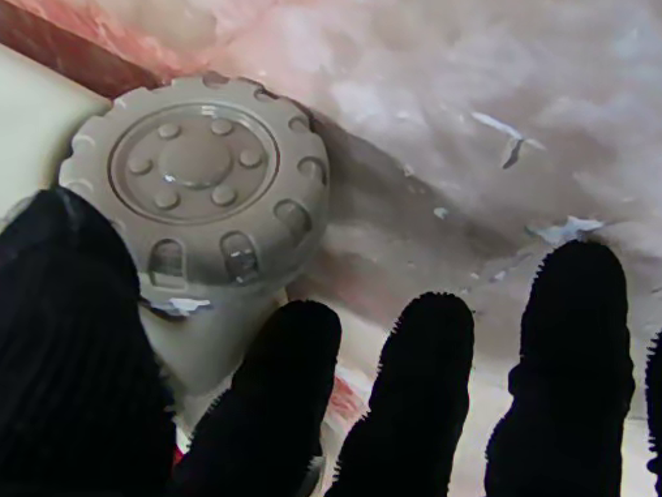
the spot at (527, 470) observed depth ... 109 millimeters
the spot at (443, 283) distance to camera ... 180 millimeters
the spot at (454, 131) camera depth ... 143 millimeters
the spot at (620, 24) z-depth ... 111 millimeters
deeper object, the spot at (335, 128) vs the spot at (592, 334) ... the spot at (335, 128)
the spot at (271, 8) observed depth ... 145 millimeters
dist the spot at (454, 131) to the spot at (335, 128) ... 29 millimeters
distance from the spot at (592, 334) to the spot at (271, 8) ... 87 millimeters
